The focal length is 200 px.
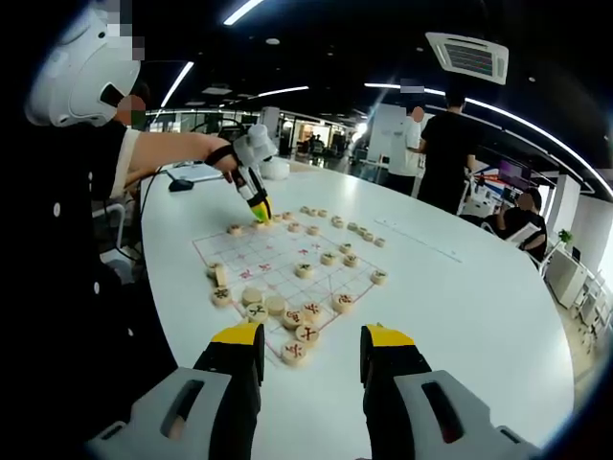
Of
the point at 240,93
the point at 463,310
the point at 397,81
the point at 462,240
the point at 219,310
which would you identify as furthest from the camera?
the point at 240,93

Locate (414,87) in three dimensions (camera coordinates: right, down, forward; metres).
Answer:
(2.021, -2.852, 2.888)

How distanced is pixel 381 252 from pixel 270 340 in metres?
0.301

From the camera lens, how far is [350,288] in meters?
0.298

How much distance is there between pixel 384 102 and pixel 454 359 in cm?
543.4

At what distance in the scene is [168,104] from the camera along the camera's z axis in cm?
396.7

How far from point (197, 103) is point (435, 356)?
22.213 feet

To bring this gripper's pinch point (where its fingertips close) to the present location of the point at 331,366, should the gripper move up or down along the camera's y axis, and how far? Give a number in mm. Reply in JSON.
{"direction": "down", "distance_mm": 86}

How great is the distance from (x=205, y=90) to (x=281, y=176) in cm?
551.4

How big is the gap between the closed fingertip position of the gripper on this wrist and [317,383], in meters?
0.098

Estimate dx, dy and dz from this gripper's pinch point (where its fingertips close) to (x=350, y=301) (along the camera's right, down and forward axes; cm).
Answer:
(3.9, 3.9, 12.9)

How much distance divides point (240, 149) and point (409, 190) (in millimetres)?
2048

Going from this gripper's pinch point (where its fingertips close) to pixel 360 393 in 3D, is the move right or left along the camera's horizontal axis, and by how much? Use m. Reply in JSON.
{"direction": "right", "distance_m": 0.036}

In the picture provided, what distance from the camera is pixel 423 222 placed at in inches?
25.68

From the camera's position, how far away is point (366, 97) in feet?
13.949

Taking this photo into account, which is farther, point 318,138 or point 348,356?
point 318,138

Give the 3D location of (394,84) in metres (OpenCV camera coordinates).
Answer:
(1.764, -3.165, 3.266)

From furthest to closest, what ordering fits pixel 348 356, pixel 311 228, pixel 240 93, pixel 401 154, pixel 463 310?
pixel 240 93 > pixel 401 154 > pixel 311 228 > pixel 463 310 > pixel 348 356

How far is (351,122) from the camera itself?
469.7 centimetres

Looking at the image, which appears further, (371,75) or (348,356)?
(371,75)

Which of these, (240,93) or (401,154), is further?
(240,93)

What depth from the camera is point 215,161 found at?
1.144ft

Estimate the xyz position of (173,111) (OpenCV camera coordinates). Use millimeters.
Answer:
(-4139, -3564, 4172)

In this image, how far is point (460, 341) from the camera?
0.201m

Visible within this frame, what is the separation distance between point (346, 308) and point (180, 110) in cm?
676.1

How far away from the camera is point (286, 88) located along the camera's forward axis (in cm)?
430.1

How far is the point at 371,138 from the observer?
14.889 feet
